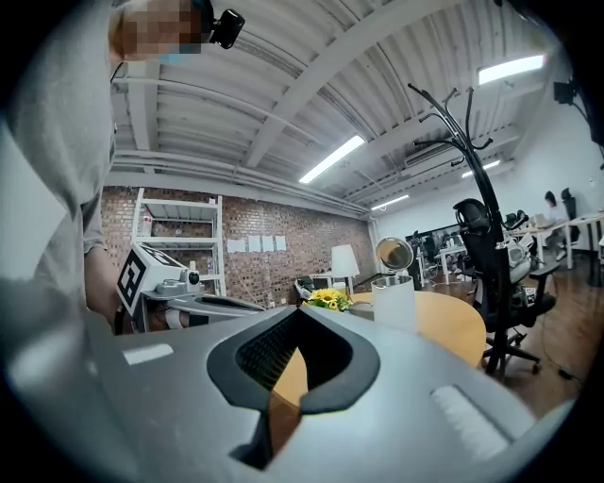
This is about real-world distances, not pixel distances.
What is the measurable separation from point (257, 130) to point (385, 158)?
2.678 m

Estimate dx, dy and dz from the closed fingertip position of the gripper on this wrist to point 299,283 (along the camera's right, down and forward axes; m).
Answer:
(-0.008, 0.801, 2.402)

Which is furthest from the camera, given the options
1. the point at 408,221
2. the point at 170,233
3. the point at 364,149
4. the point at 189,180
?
the point at 408,221

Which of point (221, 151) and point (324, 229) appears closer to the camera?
point (221, 151)

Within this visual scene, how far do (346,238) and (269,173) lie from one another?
301.0 cm

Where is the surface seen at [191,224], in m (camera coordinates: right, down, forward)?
(-1.640, -0.184, 1.838)

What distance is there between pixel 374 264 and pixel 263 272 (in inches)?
184.83

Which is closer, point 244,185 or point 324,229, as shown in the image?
point 244,185

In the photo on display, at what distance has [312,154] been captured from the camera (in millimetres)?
2450

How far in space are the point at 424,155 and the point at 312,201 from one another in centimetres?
278.5

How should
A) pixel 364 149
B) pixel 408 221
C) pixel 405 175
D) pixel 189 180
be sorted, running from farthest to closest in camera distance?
pixel 408 221 → pixel 405 175 → pixel 364 149 → pixel 189 180

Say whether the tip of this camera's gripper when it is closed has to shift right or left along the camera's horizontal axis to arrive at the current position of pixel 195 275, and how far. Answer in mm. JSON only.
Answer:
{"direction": "left", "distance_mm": 143}

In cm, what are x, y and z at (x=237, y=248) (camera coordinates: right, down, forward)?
(-104.1, 20.2, 224.2)

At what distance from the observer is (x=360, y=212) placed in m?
5.017

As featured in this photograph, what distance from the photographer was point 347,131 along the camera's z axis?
197.1 centimetres

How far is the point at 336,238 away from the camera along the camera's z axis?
13.342ft

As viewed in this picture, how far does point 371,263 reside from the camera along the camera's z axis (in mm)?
5270

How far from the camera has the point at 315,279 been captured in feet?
9.764

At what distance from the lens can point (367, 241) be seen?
5417mm

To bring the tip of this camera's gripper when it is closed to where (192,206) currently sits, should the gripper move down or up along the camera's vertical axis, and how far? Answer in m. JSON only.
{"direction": "up", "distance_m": 0.404}

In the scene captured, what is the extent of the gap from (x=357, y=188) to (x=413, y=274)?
9.737ft

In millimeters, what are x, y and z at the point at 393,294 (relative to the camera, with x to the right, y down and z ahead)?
(255, 161, 337)

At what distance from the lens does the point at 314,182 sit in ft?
10.703

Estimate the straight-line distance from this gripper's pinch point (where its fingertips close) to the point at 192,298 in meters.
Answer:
0.134

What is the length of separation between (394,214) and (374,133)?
11.506 ft

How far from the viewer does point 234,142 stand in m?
1.880
